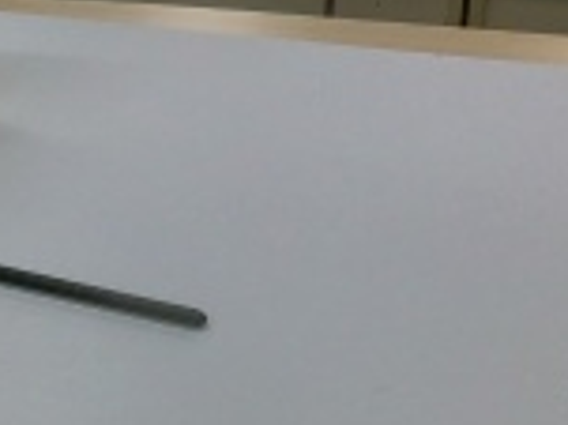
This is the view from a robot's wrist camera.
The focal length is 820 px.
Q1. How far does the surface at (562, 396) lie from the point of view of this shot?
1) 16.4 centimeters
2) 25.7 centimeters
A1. 2)

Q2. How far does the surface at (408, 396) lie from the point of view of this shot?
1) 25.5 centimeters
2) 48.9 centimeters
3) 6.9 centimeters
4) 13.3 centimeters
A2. 1)

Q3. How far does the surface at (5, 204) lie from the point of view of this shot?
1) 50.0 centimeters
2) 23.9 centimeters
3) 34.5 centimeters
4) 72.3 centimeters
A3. 3)

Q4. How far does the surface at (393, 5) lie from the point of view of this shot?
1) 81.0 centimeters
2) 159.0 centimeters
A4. 2)

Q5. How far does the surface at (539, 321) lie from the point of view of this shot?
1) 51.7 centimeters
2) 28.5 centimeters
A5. 2)

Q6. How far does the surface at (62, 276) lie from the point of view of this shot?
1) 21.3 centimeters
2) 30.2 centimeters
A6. 2)

